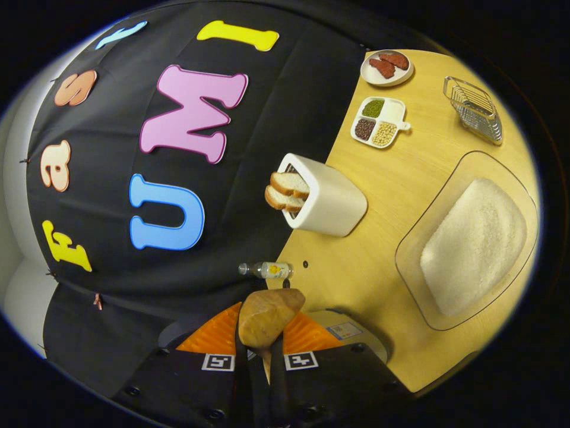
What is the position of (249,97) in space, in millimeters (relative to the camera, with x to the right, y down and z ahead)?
(-97, -432, 510)

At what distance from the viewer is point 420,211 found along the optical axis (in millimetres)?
294

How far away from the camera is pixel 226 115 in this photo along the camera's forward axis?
1.688 feet

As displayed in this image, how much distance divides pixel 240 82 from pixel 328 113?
0.328 metres

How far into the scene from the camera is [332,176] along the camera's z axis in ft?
1.424

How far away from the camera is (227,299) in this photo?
0.868 m

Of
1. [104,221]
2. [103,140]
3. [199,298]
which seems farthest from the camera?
[199,298]

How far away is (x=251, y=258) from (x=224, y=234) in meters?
0.176

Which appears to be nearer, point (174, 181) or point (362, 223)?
point (362, 223)

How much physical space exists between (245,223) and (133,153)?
0.512 m

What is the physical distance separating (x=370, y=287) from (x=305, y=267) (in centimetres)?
28.5

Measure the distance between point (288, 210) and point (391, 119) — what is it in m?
0.352

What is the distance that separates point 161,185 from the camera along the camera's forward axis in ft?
1.788

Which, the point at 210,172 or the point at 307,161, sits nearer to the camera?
the point at 307,161

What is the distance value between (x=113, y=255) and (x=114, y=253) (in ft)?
0.047

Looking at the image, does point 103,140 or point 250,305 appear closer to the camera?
point 250,305

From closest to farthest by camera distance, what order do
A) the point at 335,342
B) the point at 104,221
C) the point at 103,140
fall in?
1. the point at 335,342
2. the point at 103,140
3. the point at 104,221

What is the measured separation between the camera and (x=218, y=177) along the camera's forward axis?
1.981ft

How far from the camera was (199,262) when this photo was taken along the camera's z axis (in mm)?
747

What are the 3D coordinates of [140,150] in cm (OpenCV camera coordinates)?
(-46.3, -24.7, 46.5)

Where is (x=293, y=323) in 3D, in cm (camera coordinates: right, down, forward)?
(0.8, 7.4, 9.9)

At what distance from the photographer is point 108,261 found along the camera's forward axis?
585 millimetres

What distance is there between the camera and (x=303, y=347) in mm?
73
